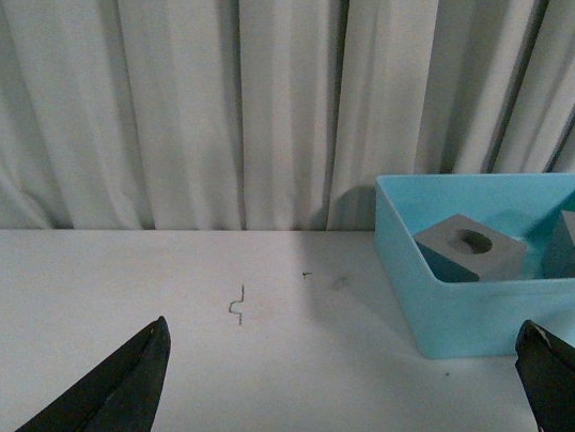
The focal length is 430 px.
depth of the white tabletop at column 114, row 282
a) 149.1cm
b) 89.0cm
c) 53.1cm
c)
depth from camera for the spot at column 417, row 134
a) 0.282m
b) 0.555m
b)
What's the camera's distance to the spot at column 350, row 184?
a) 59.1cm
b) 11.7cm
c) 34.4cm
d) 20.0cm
a)
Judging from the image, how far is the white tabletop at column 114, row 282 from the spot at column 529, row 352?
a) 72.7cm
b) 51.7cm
b)
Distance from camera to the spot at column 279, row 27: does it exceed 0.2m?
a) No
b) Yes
b)
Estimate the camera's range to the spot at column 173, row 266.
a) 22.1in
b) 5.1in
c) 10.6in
a)
